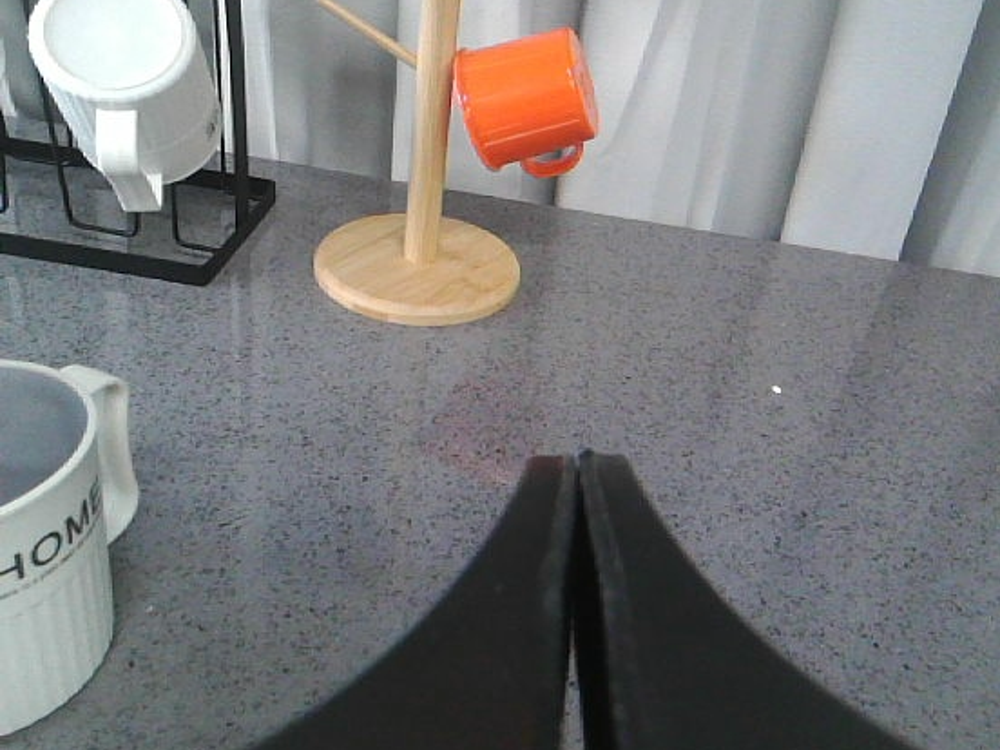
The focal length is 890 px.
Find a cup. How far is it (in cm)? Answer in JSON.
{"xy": [526, 91], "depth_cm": 50.8}
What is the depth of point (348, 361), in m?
0.499
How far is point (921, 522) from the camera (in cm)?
45.9
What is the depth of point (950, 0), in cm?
60.7
